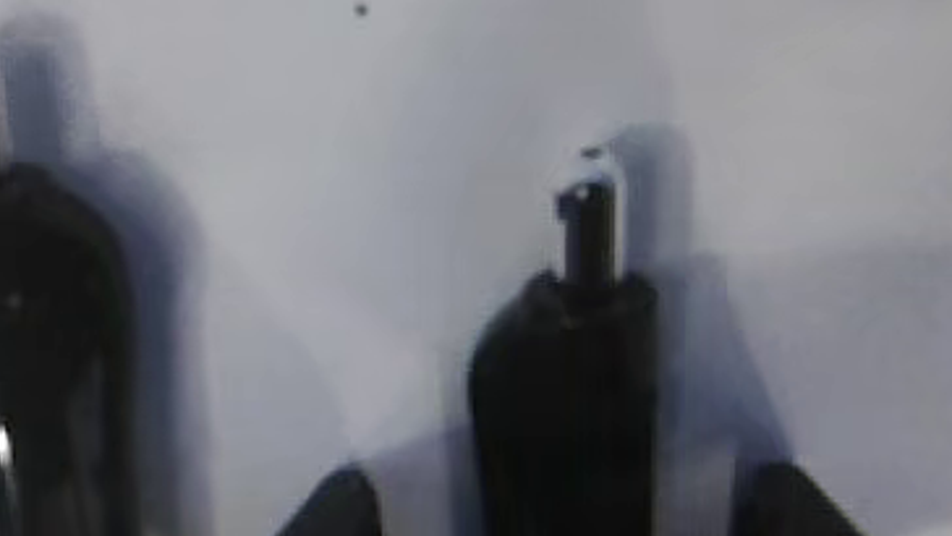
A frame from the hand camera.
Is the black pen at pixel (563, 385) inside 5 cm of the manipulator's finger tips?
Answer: Yes.
